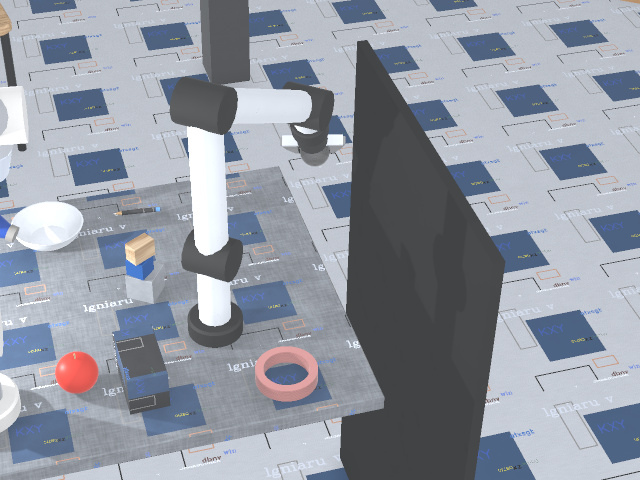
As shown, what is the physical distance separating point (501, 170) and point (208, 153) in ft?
7.691

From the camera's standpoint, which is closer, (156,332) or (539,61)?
(156,332)

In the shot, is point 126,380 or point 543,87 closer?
point 126,380

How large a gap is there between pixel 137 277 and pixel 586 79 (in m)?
2.747

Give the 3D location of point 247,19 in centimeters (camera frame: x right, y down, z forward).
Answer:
(-24.5, -74.6, 437.8)

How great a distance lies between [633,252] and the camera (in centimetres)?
384.6

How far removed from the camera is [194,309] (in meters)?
2.193

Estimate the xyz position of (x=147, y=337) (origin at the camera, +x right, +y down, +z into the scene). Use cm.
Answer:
(-27.7, 15.7, 208.2)

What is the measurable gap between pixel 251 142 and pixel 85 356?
224.5 cm

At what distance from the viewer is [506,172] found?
4145 mm

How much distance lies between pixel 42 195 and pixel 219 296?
202.3cm

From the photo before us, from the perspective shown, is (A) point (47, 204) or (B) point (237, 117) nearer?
(B) point (237, 117)

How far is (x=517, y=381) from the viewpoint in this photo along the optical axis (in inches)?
134.79

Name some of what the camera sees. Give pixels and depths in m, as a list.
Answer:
- cube (147, 286): 2.230 m
- box (141, 369): 2.026 m

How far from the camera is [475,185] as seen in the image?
4088mm

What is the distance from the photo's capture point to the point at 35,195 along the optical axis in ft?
13.148

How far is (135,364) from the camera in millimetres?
2034

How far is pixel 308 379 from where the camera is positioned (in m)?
2.085
